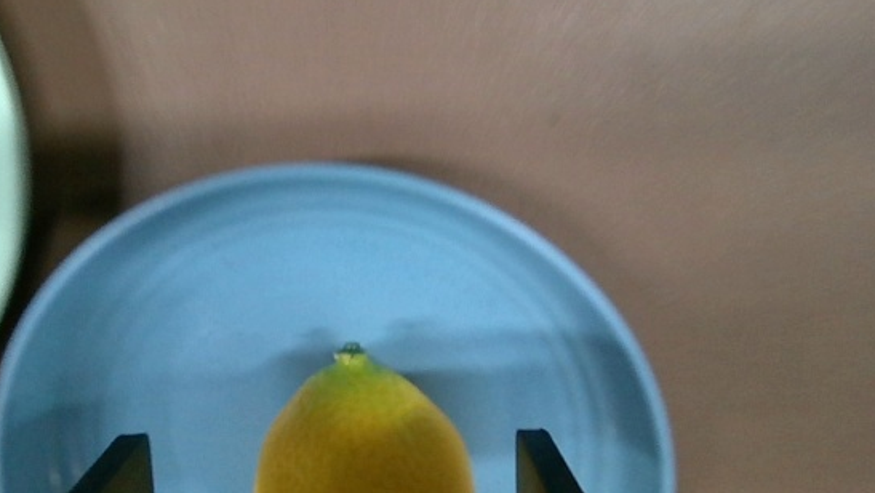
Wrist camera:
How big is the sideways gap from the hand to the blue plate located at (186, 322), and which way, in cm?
Just about 4.8 cm to the left.
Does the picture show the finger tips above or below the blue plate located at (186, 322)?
The finger tips appear below the blue plate located at (186, 322) in the picture.
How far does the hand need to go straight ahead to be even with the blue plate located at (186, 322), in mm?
About 30 mm, forward only.
